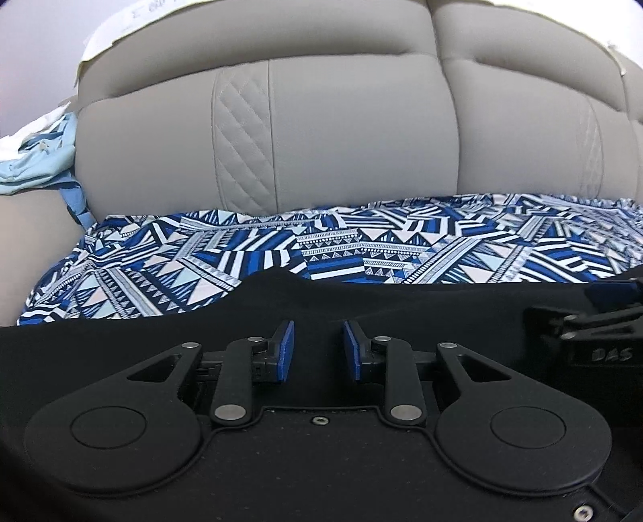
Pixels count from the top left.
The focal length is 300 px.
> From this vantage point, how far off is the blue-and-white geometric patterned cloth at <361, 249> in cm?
28.2 centimeters, roughly.
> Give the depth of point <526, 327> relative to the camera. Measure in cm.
I'd say 13.8 centimeters.
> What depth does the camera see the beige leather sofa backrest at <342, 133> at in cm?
Depth: 39.7 centimeters.
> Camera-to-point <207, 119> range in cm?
It's about 37.9 centimeters away.
